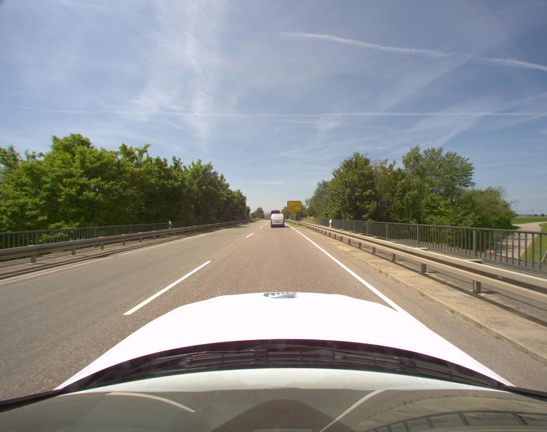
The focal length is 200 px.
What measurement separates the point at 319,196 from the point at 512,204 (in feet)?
149

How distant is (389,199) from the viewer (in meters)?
25.2

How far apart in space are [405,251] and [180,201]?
80.5 feet

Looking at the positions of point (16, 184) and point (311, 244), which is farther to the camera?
point (16, 184)

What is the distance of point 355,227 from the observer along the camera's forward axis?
15.3 m

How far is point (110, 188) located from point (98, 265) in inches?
349

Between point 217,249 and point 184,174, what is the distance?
61.6ft

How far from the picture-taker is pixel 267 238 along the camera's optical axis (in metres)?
14.4

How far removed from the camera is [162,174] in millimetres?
20028

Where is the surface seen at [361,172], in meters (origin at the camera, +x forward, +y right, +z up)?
(21.32, 8.78, 4.36)

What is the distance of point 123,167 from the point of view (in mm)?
15128

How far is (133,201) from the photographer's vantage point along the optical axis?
17227 mm

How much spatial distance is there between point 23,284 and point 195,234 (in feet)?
43.9

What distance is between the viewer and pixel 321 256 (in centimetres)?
751

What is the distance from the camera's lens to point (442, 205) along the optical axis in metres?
33.6

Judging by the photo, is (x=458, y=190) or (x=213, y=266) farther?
(x=458, y=190)

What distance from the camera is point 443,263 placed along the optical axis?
13.2 feet

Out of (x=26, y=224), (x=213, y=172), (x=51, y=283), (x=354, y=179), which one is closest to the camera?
(x=51, y=283)

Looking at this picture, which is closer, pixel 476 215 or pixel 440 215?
pixel 440 215

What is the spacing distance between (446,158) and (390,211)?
24073 mm

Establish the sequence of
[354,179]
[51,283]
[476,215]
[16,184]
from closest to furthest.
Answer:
1. [51,283]
2. [16,184]
3. [354,179]
4. [476,215]

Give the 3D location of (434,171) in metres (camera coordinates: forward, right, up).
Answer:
(35.60, 27.39, 7.43)

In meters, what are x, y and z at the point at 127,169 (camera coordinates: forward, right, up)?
(15.26, -11.20, 3.30)
